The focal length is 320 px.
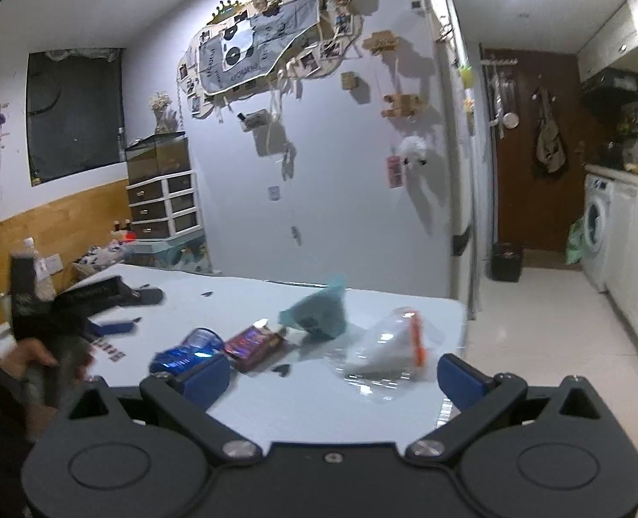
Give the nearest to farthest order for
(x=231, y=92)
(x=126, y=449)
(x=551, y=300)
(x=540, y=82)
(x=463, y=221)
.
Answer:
(x=126, y=449) → (x=463, y=221) → (x=231, y=92) → (x=551, y=300) → (x=540, y=82)

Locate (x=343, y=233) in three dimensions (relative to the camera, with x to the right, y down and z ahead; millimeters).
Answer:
(89, -95, 1180)

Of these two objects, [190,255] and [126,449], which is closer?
[126,449]

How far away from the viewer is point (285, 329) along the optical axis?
45.9 cm

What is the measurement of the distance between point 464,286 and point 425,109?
78.9cm

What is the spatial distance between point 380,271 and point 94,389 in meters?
1.12

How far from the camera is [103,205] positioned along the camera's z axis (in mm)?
1529

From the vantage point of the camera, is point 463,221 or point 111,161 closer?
point 463,221

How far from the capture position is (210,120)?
1.32 m

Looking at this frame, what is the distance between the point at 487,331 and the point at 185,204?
175.3cm

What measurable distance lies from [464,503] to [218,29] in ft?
5.26

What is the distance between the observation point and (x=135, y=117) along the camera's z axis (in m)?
1.59

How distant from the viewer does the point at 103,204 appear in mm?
1529

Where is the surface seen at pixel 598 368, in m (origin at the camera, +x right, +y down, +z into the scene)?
(1.404, 0.530, 1.083)

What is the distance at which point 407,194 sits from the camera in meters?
1.01

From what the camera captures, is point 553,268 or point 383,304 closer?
point 383,304

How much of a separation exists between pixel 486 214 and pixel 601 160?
126.8cm

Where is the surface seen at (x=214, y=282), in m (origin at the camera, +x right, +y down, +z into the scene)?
(-0.253, 0.055, 0.746)

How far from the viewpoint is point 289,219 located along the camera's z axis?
1.28m

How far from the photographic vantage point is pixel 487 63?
211.7cm

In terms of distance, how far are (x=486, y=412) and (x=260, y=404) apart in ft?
1.06

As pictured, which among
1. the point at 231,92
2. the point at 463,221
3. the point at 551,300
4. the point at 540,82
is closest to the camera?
the point at 463,221

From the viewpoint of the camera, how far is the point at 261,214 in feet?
4.42
